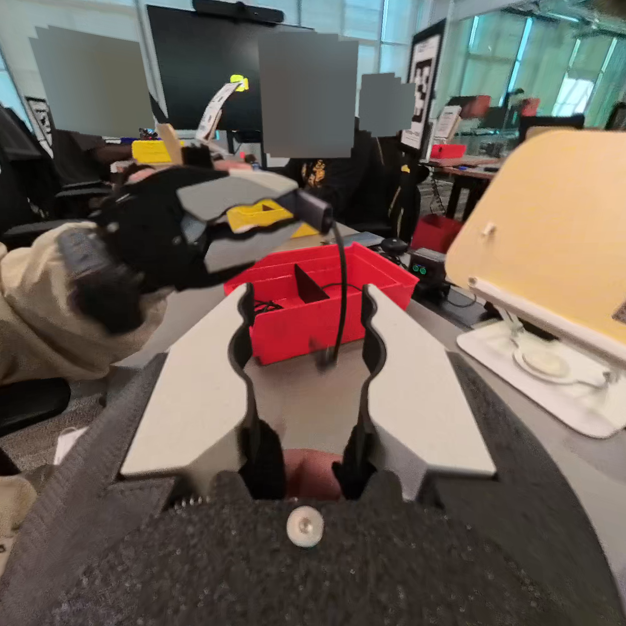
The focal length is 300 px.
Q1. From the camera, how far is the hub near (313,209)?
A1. The hub near (313,209) has a depth from the camera of 23.0 cm.

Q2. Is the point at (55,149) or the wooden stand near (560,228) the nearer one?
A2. Of the point at (55,149) and the wooden stand near (560,228), the camera is closer to the wooden stand near (560,228).

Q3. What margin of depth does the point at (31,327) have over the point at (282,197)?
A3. From the camera, the point at (31,327) is more distant than the point at (282,197) by 8.8 cm.

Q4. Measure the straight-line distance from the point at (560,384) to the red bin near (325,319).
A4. Measured in 3D, the distance from the point at (560,384) to the red bin near (325,319) is 35.9 cm.

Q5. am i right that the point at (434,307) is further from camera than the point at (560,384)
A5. Yes

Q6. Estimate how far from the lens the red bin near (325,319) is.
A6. The camera is separated from the red bin near (325,319) by 46.3 cm.

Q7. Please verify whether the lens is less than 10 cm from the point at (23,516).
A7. No

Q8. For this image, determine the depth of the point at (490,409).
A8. From the lens, the point at (490,409) is about 7.4 cm away.

